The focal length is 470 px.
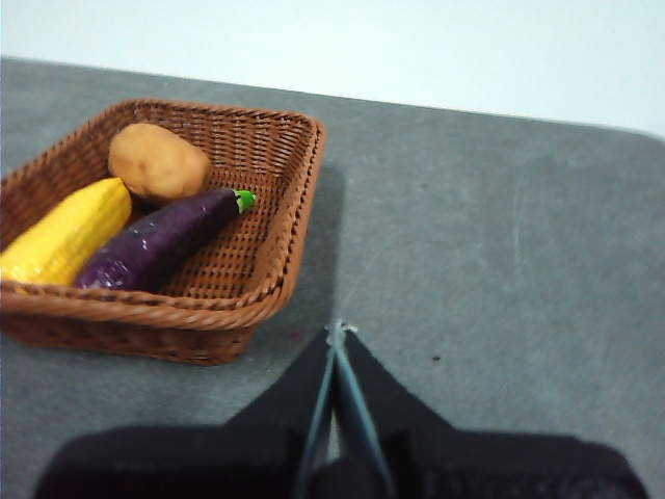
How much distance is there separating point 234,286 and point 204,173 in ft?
0.316

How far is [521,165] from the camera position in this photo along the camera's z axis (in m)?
0.567

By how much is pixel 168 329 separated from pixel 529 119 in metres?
0.664

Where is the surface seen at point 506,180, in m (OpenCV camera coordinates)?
(0.186, -0.076, 0.528)

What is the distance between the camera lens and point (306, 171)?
35.1 cm

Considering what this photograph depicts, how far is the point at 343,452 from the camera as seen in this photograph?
4.30 inches

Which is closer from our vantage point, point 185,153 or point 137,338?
point 137,338

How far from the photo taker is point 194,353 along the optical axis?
256 millimetres

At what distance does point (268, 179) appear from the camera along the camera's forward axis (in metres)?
0.451

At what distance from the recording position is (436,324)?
1.043 ft

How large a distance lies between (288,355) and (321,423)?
0.194 meters

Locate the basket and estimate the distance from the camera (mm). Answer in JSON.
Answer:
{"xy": [282, 251], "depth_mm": 257}

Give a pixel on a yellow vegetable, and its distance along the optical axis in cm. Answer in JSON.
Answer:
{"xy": [65, 232], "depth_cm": 27.2}

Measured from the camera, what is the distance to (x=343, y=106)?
69.4 centimetres

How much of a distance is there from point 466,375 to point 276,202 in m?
0.226

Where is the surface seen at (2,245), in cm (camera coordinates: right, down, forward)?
(-20.0, -0.1, 27.8)

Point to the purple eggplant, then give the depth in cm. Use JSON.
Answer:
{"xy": [161, 239], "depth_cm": 28.3}

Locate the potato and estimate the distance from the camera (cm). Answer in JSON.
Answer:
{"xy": [159, 160], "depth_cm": 33.7}

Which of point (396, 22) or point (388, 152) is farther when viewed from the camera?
point (396, 22)

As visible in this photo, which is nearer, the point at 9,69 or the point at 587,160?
the point at 587,160

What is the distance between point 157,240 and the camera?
0.921ft
